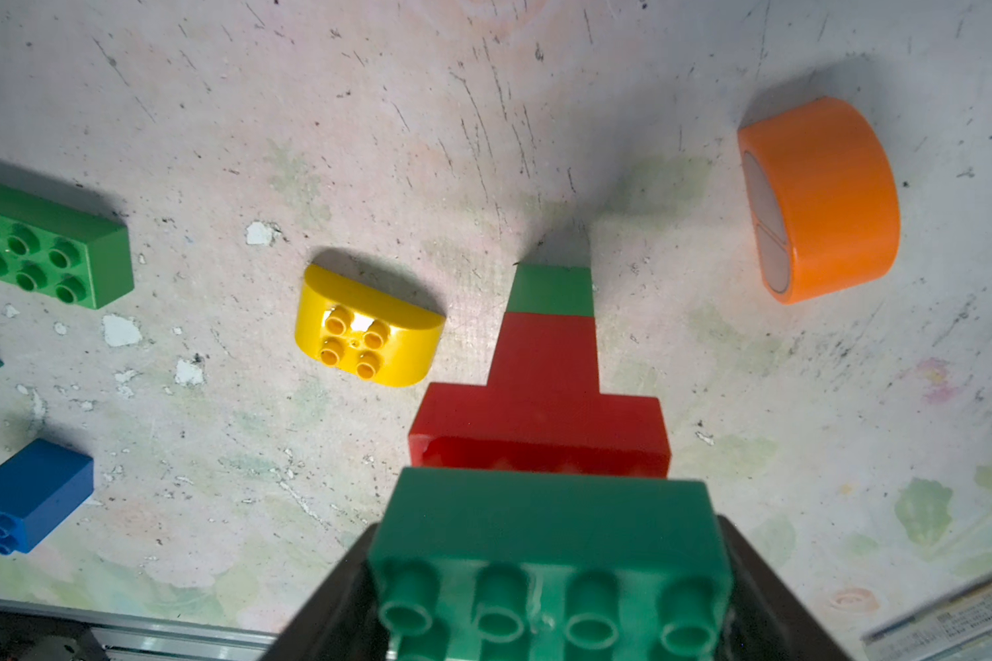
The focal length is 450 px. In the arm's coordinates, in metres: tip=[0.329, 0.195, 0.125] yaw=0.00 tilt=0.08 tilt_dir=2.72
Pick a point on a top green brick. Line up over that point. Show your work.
Top green brick: pixel (548, 525)
Going straight down, the gripper lands at: (539, 538)
Error right in the image ≈ 0.002 m
Error up in the image ≈ 0.018 m
Image right, in the arm's axes = (cos(yaw), sin(yaw)) = (cos(0.00), sin(0.00)) = (1.000, 0.000)
Image up, in the arm's axes = (-sin(yaw), cos(yaw)) = (0.000, 1.000)
Move = error right * image right + error up * image up = 0.002 * (1.000, 0.000) + 0.018 * (0.000, 1.000) = (0.002, 0.018) m
Target = tip + move = (0.329, 0.195) + (0.002, 0.018) = (0.331, 0.213) m
Distance to move = sqrt(0.002^2 + 0.018^2) = 0.018 m
Lined up already (within 0.02 m)? 0.018 < 0.02, so yes
